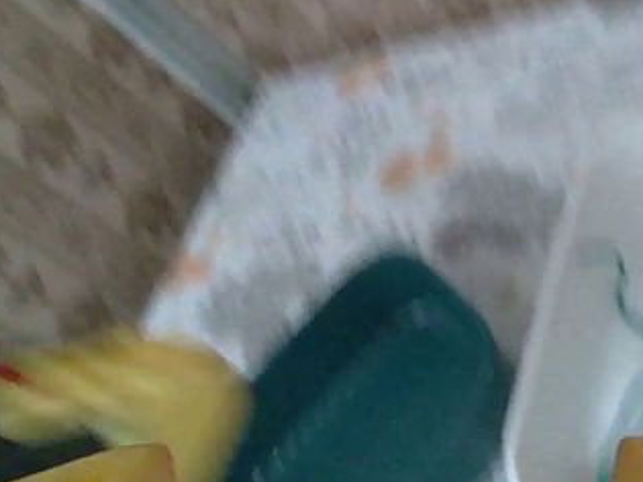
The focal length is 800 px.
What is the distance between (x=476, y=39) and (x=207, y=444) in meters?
0.56

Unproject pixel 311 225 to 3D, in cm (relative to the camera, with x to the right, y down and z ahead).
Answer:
(-0.8, -1.5, 72.2)

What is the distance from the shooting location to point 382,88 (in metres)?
0.76

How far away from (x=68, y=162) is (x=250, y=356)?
33.1 centimetres

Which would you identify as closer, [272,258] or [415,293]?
[415,293]

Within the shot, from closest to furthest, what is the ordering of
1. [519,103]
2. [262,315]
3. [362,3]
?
[519,103] → [262,315] → [362,3]

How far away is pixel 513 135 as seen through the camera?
60.3 cm

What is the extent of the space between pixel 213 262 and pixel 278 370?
266 mm

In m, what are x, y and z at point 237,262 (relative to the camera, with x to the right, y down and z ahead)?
(-0.078, 0.019, 0.772)

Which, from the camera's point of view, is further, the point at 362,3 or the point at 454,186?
the point at 362,3

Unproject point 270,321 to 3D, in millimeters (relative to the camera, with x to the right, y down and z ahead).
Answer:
(-42, 67, 687)

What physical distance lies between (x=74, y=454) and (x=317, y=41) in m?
0.71

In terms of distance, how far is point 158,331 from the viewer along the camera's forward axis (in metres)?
0.80

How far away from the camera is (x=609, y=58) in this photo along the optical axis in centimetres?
57.4

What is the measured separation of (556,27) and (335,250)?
0.26 metres

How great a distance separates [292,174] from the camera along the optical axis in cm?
78.9

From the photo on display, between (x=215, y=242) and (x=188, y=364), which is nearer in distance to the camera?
(x=188, y=364)

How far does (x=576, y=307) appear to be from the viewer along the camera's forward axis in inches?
16.96

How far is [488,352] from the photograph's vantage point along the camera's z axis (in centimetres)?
42.9

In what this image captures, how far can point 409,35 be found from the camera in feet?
2.57

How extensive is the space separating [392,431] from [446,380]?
1.90 inches

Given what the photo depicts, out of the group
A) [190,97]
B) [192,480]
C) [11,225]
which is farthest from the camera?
[190,97]

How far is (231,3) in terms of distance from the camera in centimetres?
85.2
